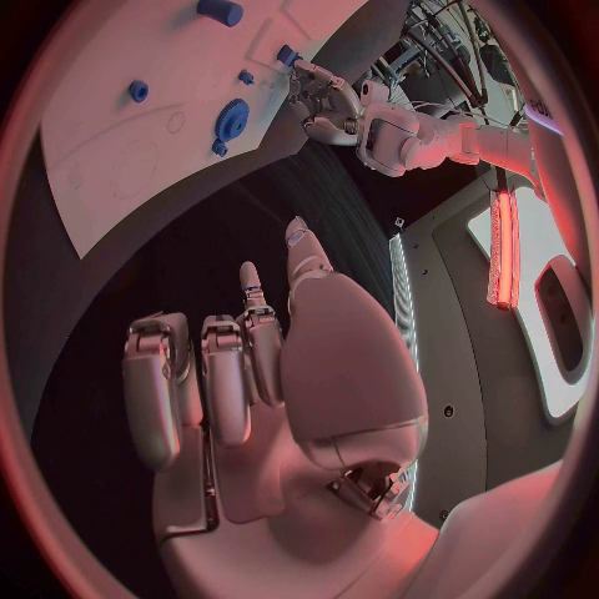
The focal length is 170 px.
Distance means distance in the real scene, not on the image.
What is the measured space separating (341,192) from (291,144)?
152.1 centimetres

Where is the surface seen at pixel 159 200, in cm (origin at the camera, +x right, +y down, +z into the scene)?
(-21.3, -12.4, 19.7)

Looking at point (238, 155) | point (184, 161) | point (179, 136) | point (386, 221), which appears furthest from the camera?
point (386, 221)

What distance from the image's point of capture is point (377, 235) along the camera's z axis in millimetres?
2250

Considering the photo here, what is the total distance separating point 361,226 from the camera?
1920 millimetres

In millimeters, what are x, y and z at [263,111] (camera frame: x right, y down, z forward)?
(-60, -293, 249)

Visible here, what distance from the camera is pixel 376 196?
2.297 meters

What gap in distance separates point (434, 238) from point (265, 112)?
2.308 meters

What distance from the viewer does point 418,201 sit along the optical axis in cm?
198.6

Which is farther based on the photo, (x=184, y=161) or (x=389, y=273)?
(x=389, y=273)

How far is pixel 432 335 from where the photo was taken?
1.186m

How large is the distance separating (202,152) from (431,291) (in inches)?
76.78

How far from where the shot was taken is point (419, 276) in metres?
1.620

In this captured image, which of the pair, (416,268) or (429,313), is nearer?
(429,313)

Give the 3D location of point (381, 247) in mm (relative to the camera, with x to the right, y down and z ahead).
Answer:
(1235, -585, 2188)

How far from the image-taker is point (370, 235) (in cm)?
203.5

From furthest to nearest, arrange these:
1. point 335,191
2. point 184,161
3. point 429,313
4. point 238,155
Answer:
point 335,191
point 429,313
point 238,155
point 184,161

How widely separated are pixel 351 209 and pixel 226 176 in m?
1.861

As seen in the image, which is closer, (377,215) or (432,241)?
(432,241)

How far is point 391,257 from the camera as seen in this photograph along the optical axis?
90.65 inches

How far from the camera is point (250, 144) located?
0.311 metres

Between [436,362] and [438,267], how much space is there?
0.886 m

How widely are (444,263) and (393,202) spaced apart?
1.244 m
